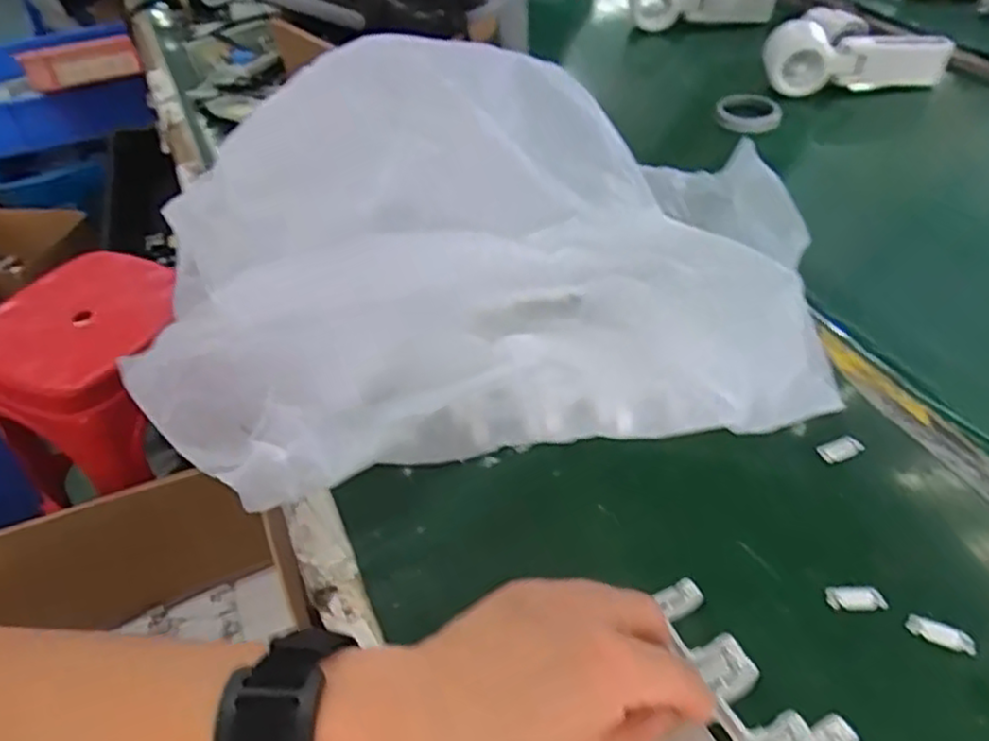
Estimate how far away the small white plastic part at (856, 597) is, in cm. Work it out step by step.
Endpoints: (825, 598), (884, 599)
True size ≈ 2.7 cm
Size in pixels = √((884 − 825)² + (599 − 598)²) = 59 px
Focal length ≈ 720 px
Depth = focal length × true size ÷ size in pixels = 720 × 2.7 ÷ 59 = 32.9 cm
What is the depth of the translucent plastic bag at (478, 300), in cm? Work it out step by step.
Endpoints: (123, 359), (801, 254)
True size ≈ 41.5 cm
Size in pixels = √((801 − 123)² + (359 − 254)²) = 686 px
Depth = focal length × true size ÷ size in pixels = 720 × 41.5 ÷ 686 = 43.6 cm
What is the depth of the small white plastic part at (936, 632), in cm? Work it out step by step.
Endpoints: (905, 621), (976, 648)
True size ≈ 3.3 cm
Size in pixels = √((976 − 905)² + (648 − 621)²) = 76 px
Depth = focal length × true size ÷ size in pixels = 720 × 3.3 ÷ 76 = 31.3 cm
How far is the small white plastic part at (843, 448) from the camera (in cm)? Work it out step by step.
Endpoints: (821, 458), (860, 442)
True size ≈ 2.3 cm
Size in pixels = √((860 − 821)² + (458 − 442)²) = 42 px
Depth = focal length × true size ÷ size in pixels = 720 × 2.3 ÷ 42 = 39.4 cm
